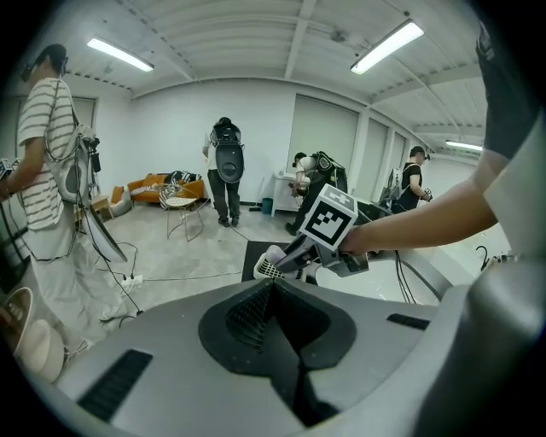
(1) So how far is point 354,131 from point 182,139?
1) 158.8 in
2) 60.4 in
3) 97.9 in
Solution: 1
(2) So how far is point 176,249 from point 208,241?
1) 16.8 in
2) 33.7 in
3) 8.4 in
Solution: 1
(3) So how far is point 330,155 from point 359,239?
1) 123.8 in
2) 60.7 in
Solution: 1
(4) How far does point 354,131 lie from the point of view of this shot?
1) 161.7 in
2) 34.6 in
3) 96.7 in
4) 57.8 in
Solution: 3
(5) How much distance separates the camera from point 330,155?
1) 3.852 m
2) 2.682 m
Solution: 2
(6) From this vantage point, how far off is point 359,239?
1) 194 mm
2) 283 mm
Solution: 1
